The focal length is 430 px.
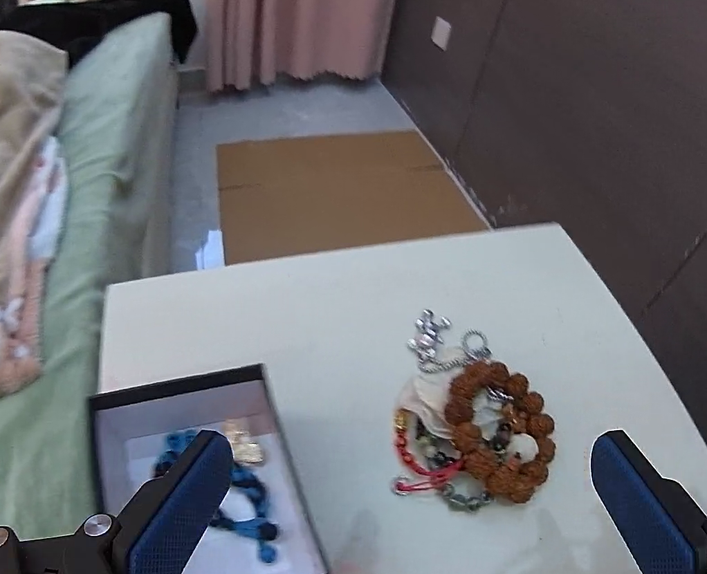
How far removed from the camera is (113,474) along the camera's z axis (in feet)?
0.62

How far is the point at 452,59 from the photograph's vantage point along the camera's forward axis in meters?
1.14

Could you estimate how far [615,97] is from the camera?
0.64 m

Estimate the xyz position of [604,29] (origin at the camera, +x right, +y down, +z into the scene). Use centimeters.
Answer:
(46.3, -51.5, 60.9)

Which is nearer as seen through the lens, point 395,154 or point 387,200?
point 387,200

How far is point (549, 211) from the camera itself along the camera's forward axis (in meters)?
0.88

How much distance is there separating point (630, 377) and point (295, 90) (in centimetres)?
160.5

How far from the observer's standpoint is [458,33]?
1.08 metres

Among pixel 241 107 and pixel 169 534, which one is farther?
pixel 241 107

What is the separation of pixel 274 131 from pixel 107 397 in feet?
4.20

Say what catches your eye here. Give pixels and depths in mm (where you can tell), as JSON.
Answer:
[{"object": "dark wall panel", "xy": [649, 69], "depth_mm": 544}, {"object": "blue braided bracelet", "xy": [248, 503]}, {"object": "green sheet", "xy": [124, 118], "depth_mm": 528}, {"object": "red cord", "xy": [420, 467]}, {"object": "brown bead bracelet", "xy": [500, 427]}, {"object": "white table", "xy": [295, 312], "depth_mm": 316}]

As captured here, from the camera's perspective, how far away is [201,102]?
1.45 metres

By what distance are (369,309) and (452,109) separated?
3.543 feet

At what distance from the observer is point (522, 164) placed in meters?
0.94

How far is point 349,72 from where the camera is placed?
1.55 meters

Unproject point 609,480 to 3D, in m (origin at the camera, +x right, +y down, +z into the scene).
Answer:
(0.062, 0.048, 0.083)

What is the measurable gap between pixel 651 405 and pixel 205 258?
916mm

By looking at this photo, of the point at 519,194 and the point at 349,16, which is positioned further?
the point at 349,16
